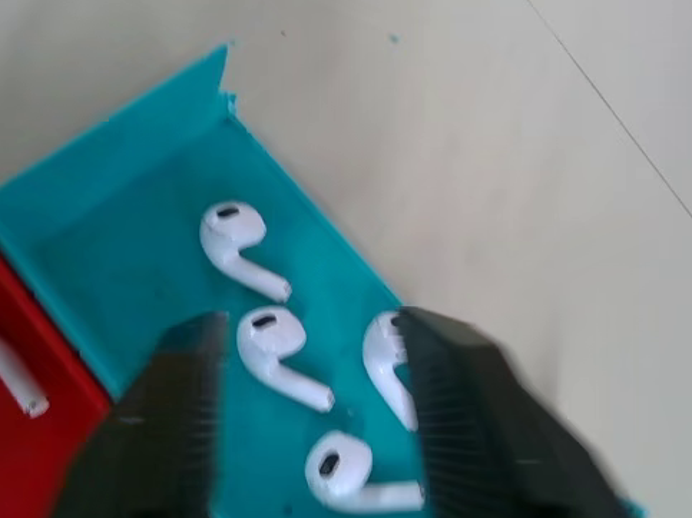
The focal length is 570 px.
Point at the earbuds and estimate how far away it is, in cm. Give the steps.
Location: (265, 349)
Opposite edges: (258, 310), (298, 401)
Size in the image = √((298 - 258)² + (401 - 310)²) = 99 px
Physical size ≈ 2.8 cm
Distance from the camera = focal length · physical size / size in the image = 570 · 2.8 / 99 = 16.1 cm
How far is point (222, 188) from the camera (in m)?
0.177
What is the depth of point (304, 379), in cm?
15.8
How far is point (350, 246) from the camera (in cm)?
17.8
